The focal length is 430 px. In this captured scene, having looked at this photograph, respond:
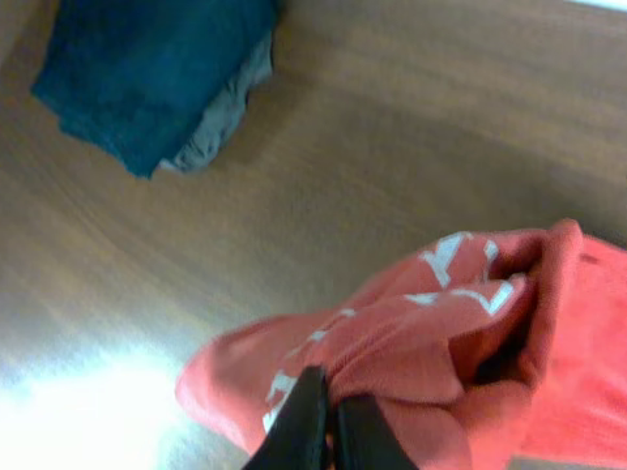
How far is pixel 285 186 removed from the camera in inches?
17.03

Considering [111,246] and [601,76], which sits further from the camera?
[111,246]

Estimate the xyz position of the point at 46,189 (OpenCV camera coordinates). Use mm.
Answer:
(-349, -59, 564)

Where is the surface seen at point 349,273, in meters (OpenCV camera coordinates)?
(0.033, 0.035, 0.386)

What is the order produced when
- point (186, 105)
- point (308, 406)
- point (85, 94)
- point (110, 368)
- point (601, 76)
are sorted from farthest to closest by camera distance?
point (85, 94), point (110, 368), point (186, 105), point (601, 76), point (308, 406)

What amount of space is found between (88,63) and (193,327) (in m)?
0.330

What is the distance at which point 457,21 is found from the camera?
0.407 metres

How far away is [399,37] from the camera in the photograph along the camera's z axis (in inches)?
16.80

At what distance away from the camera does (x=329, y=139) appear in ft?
1.402

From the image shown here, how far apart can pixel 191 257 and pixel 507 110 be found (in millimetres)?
341

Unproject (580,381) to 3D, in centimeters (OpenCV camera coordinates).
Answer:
(18.1, 10.0, 27.9)

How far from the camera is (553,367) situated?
281mm

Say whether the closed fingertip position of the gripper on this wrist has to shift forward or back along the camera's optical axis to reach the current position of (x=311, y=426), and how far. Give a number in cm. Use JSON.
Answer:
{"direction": "back", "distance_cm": 2.9}

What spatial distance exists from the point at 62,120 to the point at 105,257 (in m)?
0.171

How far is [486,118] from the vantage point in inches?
14.73

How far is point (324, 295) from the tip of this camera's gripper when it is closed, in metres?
0.296

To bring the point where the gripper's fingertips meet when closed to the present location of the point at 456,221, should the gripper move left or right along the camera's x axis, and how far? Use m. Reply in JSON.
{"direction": "right", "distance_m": 0.120}

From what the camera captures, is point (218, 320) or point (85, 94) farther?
point (85, 94)

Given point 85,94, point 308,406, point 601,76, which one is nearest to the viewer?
point 308,406

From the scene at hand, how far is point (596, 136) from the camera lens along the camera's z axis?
1.104ft

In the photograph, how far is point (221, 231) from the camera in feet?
1.469

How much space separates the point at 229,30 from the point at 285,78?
0.078m

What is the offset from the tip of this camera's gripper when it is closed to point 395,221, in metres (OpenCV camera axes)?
(0.071, -0.047, 0.287)

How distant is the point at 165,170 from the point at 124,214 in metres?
0.071

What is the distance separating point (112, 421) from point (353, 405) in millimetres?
455

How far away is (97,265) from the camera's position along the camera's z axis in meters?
0.499

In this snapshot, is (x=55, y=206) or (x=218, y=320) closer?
(x=218, y=320)
